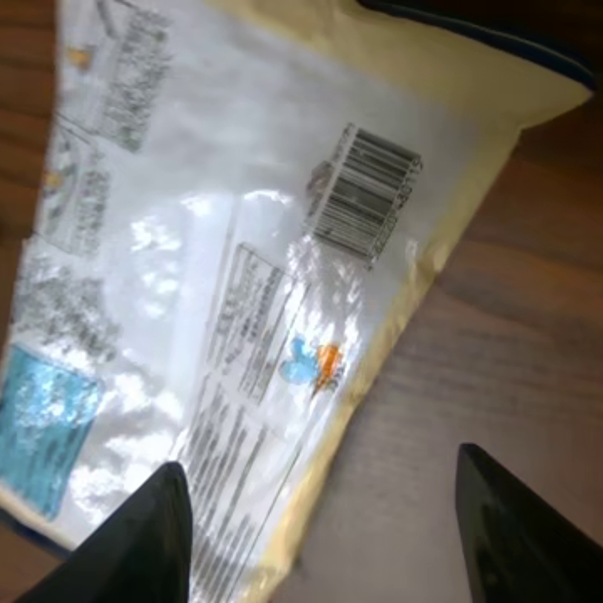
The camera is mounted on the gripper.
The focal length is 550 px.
Need the barcode at 369,193's length.
A) 5.5cm
B) 2.0cm
C) 9.3cm
D) 3.3cm
D
Before I do anything, I need to know how wide the barcode at 369,193 is.
A) 3.9cm
B) 2.0cm
B
How far is the barcode at 369,193 located from the snack bag at 287,131?
A) 5.9cm
B) 3.0cm
B
How far away from the viewer does the barcode at 369,193 sit?
A) 32.0cm
B) 45.8cm
C) 15.7cm
D) 22.4cm
C
